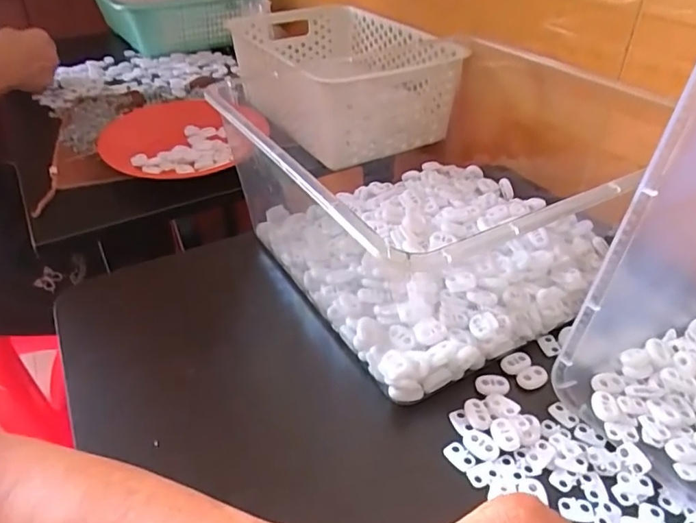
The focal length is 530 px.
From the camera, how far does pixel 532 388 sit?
371 millimetres

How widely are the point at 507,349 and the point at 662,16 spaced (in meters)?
0.32

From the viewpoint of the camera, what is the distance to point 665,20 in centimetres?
45.9

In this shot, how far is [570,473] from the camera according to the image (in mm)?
319

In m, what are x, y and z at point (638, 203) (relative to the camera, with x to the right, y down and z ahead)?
(0.160, -0.032, 0.298)

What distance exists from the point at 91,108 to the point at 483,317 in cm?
61.6

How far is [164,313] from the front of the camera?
453mm

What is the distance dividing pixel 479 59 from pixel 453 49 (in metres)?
0.05

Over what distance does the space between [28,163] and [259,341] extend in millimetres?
699

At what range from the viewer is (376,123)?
638 mm

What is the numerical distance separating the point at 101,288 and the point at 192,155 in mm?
208

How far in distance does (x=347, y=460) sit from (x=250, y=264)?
0.19m

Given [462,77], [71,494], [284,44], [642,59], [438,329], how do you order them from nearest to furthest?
[71,494]
[438,329]
[642,59]
[462,77]
[284,44]

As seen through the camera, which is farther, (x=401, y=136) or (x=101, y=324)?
(x=401, y=136)

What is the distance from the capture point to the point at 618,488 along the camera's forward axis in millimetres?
313

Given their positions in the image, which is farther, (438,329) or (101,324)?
(101,324)

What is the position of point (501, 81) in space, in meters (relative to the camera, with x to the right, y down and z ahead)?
(0.187, -0.219, 0.652)

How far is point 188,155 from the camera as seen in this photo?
0.61 m

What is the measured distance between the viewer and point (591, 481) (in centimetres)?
31.6

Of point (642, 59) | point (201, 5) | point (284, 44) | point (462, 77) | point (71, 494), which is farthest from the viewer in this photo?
point (201, 5)

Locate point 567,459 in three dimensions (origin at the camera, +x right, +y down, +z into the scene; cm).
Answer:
(13.1, 11.8, 32.5)

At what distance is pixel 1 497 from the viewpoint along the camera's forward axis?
0.24m

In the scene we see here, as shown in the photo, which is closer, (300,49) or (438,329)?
(438,329)
